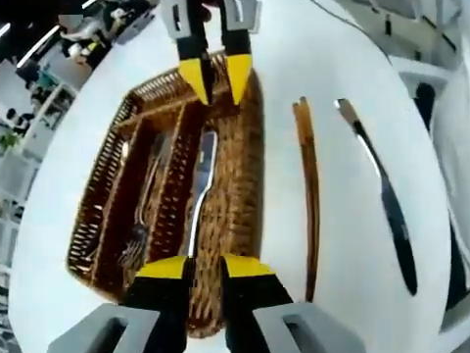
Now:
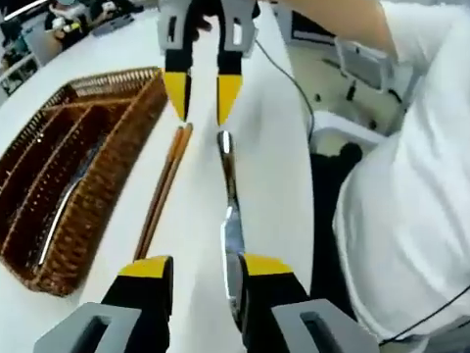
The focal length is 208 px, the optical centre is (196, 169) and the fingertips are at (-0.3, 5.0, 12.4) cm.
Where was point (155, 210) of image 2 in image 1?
[313, 204]
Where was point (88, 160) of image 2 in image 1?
[207, 166]
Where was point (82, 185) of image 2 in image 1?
[236, 198]
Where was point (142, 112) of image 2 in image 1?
[250, 96]
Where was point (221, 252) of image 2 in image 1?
[386, 226]
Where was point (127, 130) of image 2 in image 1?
[249, 121]
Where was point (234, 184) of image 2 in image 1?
[374, 152]
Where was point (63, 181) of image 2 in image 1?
[183, 199]
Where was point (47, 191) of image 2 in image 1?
[169, 216]
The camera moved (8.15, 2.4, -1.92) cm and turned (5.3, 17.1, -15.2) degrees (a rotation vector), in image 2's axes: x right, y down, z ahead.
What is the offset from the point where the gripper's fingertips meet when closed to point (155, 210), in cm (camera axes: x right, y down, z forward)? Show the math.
In image 1: (313, 204)
Lens distortion: too large to triangulate
Estimated depth ≈ 20.2 cm
Right of the camera ≈ -4.1 cm
Down from the camera ≈ 4.1 cm
From the fingertips = (right, down, depth) - fingertips = (-4.1, 4.1, 20.2) - (-0.3, 5.0, 12.4) = (-3.8, -0.9, 7.8) cm
Would closing now pinch that exact spot? no
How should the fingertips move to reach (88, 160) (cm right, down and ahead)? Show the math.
In image 1: (207, 166)
Lens distortion: too large to triangulate
Estimated depth ≈ 25.6 cm
Right of the camera ≈ -14.7 cm
Down from the camera ≈ -1.2 cm
From the fingertips = (right, down, depth) - fingertips = (-14.7, -1.2, 25.6) - (-0.3, 5.0, 12.4) = (-14.4, -6.2, 13.2) cm
Would closing now pinch that exact spot? no
